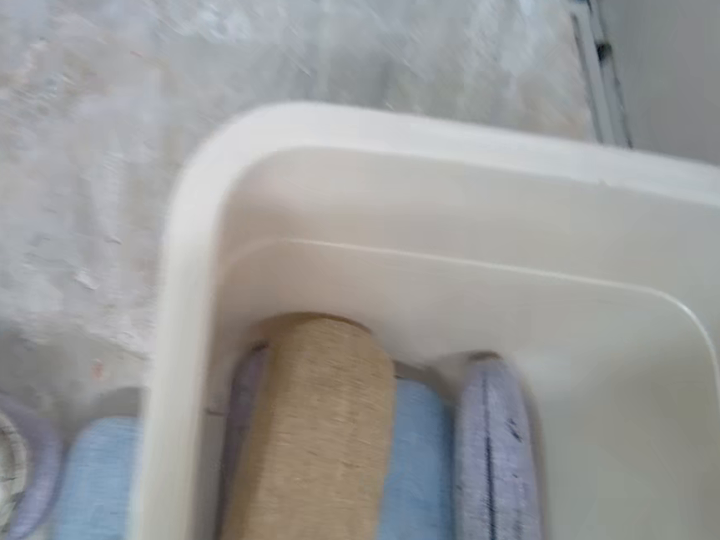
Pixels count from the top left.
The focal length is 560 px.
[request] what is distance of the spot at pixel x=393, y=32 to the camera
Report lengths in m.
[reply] 0.431 m
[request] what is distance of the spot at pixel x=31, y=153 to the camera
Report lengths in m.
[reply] 0.314 m
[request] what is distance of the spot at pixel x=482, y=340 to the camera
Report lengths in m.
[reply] 0.281 m
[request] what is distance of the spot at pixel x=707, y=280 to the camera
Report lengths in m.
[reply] 0.234 m
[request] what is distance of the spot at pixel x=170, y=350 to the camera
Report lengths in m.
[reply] 0.132 m
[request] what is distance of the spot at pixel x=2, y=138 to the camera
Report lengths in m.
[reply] 0.311 m
